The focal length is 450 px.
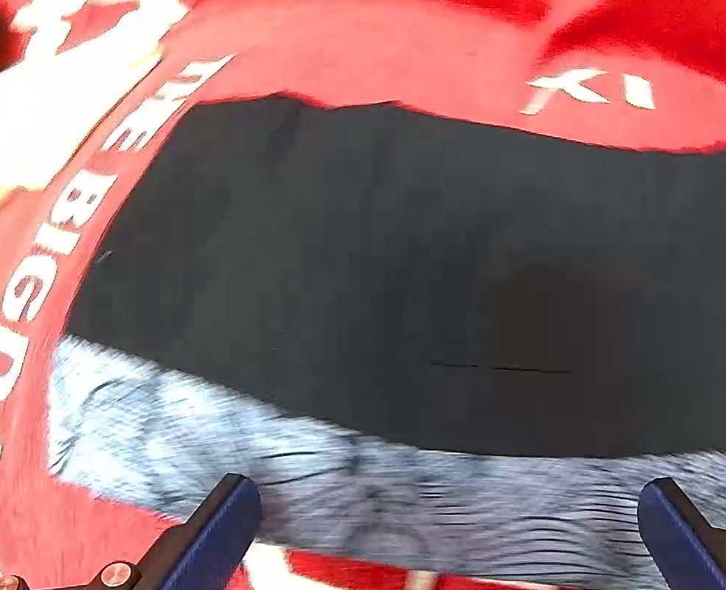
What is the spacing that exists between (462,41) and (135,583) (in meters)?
0.360

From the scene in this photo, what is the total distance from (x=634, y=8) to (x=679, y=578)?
0.381 meters

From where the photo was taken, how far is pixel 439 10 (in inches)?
12.70

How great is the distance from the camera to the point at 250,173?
0.552 ft

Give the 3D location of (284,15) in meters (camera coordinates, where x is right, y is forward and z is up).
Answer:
(-0.074, 0.319, 0.227)

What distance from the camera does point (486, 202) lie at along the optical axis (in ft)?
0.575

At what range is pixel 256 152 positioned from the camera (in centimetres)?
17.4

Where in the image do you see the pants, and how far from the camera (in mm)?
(516,286), 157 mm

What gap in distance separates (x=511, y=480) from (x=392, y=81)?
0.237 metres

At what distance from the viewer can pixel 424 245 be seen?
0.532 ft

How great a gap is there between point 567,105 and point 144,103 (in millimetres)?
280

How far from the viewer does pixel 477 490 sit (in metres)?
0.123

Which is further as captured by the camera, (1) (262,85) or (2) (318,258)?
(1) (262,85)

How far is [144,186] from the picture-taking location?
16.3 cm

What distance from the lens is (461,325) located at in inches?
5.92

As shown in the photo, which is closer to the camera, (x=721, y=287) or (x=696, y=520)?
(x=696, y=520)

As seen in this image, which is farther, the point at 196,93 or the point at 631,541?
the point at 196,93

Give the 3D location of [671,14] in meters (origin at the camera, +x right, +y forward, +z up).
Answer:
(0.226, 0.249, 0.237)
